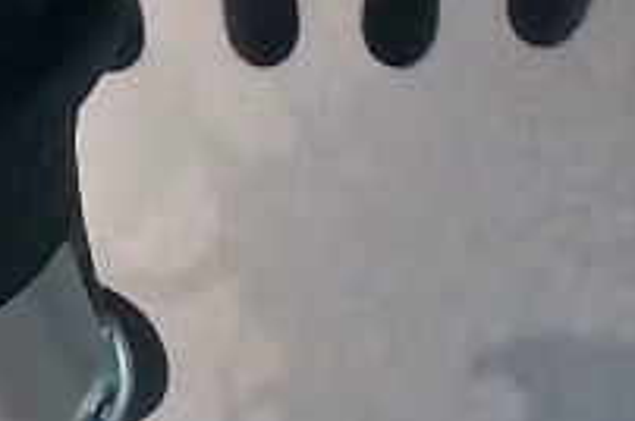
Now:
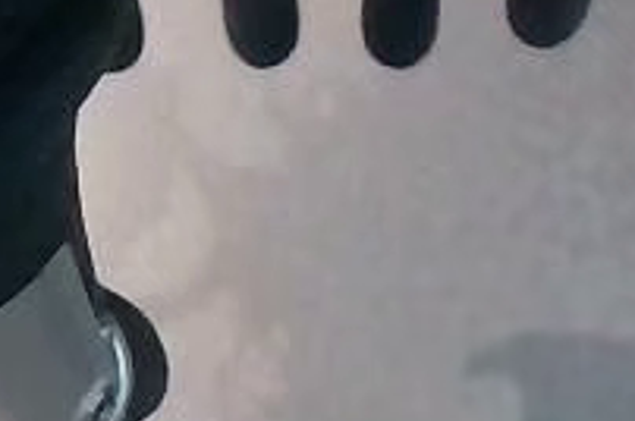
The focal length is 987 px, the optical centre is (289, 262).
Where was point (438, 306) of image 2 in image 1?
[442, 312]
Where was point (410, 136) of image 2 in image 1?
[419, 140]
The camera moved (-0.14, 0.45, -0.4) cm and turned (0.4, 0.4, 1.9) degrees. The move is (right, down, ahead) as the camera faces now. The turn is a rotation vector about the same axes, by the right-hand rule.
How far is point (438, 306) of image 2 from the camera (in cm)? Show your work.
Match in image 1: (442, 312)
Lens distortion: small
Without the rotation = (442, 312) rotated by (-0.4, -0.4, -1.9) degrees = (437, 314)
Parallax in y = 314 - 306 = 8 px, too small to triangulate
Depth ≈ 54.1 cm
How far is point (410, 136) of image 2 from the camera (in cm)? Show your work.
Match in image 1: (419, 140)
Lens distortion: small
Without the rotation = (419, 140) rotated by (-0.4, -0.4, -1.9) degrees = (408, 143)
Parallax in y = 143 - 136 = 7 px, too small to triangulate
Depth ≈ 57.0 cm
